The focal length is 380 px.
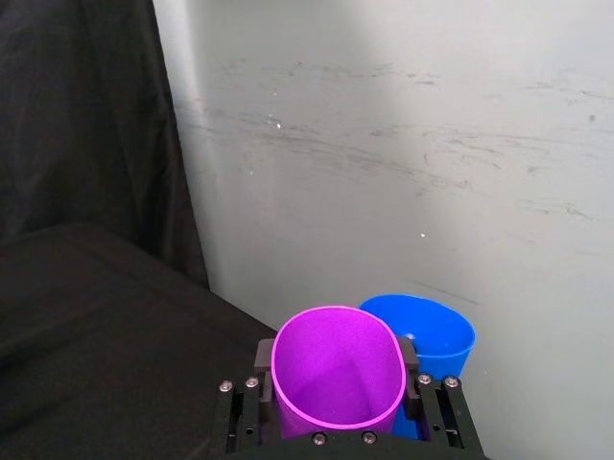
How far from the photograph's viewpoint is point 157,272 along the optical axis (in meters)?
0.588

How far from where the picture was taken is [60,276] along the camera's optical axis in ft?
1.890

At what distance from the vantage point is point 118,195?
0.814 m

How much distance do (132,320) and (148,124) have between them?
0.505m

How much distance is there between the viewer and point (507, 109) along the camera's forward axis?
0.491 metres

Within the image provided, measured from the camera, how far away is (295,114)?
0.714 metres

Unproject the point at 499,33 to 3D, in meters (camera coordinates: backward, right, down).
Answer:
(-0.468, 0.241, -0.247)

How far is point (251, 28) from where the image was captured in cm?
71.4

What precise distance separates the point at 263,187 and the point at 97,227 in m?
0.343

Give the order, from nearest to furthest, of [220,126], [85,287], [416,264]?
1. [85,287]
2. [416,264]
3. [220,126]

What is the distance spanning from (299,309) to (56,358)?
552 mm

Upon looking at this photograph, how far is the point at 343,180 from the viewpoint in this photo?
0.694m

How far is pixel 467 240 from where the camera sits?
58.2 centimetres

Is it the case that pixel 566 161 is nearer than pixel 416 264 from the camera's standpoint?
Yes

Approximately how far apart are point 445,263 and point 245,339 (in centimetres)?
35.3

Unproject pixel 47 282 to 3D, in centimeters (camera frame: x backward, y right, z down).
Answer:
(-55.9, -38.6, 7.8)

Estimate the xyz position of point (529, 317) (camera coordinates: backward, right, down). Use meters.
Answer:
(-0.563, 0.334, 0.131)

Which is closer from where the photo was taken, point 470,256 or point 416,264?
point 470,256

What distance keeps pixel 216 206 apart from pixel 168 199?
0.401ft

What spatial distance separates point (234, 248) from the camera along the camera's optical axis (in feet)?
3.247

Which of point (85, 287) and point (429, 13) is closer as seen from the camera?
point (429, 13)

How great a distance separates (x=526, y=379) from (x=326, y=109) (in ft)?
1.828

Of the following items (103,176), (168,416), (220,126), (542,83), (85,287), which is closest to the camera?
(168,416)
